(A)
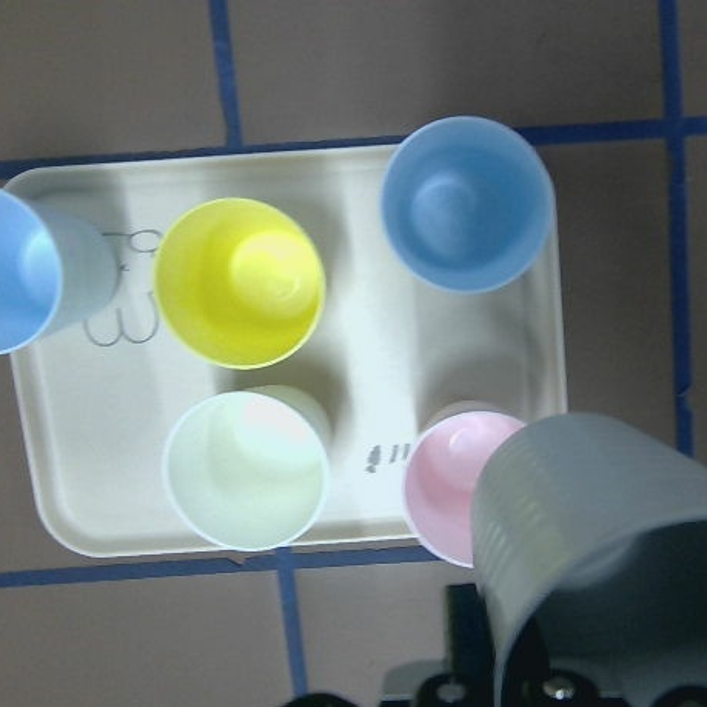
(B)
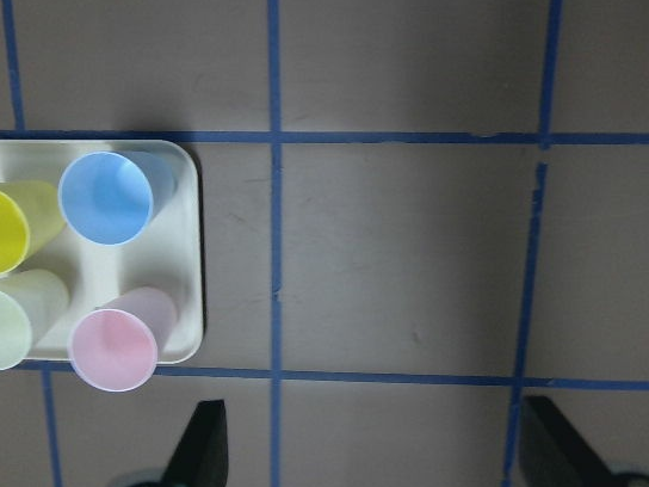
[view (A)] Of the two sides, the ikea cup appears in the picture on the right.
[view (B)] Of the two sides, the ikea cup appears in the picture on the left.
